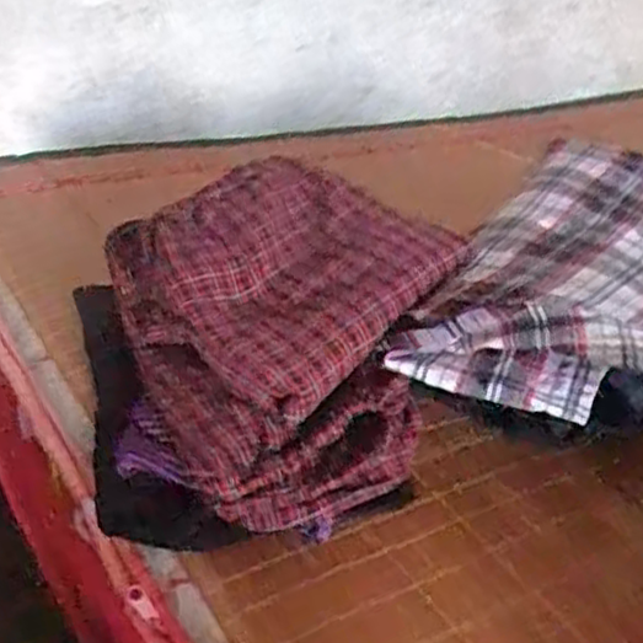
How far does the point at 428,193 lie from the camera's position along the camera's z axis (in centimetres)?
135.5

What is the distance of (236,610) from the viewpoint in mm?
478

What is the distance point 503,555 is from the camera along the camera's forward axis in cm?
51.6

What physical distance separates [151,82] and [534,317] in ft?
3.215

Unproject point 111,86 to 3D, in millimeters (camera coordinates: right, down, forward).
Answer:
(-315, -352, 1314)

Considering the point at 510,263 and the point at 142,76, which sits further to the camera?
the point at 142,76

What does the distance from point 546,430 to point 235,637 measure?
264mm

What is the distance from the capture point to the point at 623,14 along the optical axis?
1.516 m

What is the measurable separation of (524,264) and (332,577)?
23.2 cm

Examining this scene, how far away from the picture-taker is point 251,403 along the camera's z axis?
535 mm

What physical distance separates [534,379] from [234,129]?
3.190 feet

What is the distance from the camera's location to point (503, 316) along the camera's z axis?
53.2cm

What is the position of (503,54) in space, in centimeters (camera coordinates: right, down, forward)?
(29.5, -43.3, 145.3)

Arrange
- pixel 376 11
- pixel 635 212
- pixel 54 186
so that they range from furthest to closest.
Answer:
pixel 376 11, pixel 54 186, pixel 635 212

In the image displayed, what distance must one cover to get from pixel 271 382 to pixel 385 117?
40.34 inches

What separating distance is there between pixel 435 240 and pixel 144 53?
861 mm

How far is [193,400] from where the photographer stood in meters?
0.560

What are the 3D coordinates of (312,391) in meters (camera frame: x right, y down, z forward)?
(-0.005, 0.042, 0.528)

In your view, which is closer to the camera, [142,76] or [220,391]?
[220,391]

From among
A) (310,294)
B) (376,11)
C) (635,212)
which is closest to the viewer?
(310,294)

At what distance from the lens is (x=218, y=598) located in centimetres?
48.7

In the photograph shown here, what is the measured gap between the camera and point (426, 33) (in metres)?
1.374

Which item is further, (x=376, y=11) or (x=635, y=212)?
(x=376, y=11)
